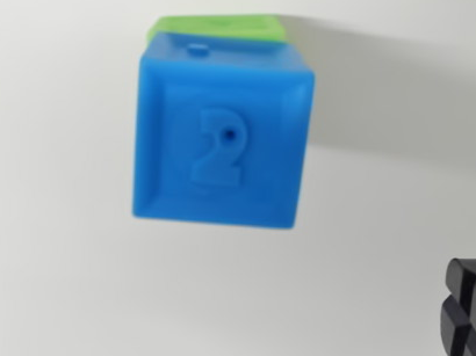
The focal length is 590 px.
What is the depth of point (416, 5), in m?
0.268
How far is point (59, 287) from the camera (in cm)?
31.0
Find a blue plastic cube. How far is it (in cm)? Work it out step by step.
Location: (223, 102)
Edges: (137, 123), (307, 137)
Apparent size = sqrt((307 - 137)**2 + (137 - 123)**2) = 171 px
Physical size ~ 5.2 cm
Depth = focal length * physical size / apparent size = 590 * 5.2 / 171 = 17.9 cm
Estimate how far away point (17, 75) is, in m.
0.278
